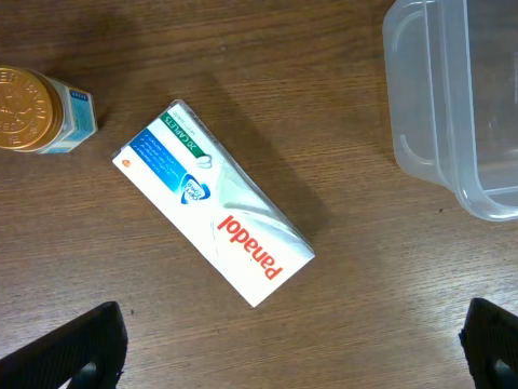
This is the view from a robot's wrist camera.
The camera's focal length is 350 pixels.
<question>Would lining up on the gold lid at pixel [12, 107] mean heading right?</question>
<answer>No.</answer>
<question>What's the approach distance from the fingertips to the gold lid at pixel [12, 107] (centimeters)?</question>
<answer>Still 9.4 cm.</answer>
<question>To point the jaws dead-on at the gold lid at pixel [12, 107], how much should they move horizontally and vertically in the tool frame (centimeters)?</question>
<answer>Go 13.4 cm to the left and 3.8 cm up.</answer>
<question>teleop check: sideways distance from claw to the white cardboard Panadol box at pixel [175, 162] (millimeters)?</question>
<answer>68 mm to the left or so.</answer>
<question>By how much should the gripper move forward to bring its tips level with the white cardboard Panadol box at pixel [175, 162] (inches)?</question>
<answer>Something like 4.5 in.</answer>
